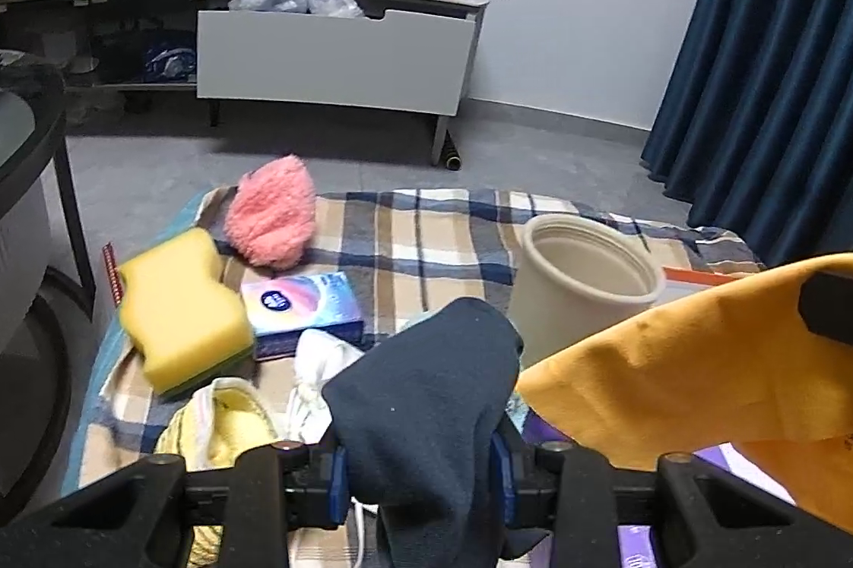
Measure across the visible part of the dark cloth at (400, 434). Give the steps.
Real size ≈ 3.4 cm
Edges: (334, 429), (489, 443)
Apparent size = √((489 − 334)² + (443 − 429)²) = 156 px
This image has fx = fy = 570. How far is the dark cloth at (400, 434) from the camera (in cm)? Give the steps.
Distance from the camera = focal length × real size ÷ apparent size = 570 × 3.4 ÷ 156 = 12.4 cm
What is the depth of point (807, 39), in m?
0.987
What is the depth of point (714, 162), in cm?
138.1
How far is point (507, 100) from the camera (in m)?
1.764
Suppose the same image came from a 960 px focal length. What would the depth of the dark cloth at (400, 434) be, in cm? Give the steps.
Distance from the camera = focal length × real size ÷ apparent size = 960 × 3.4 ÷ 156 = 20.9 cm
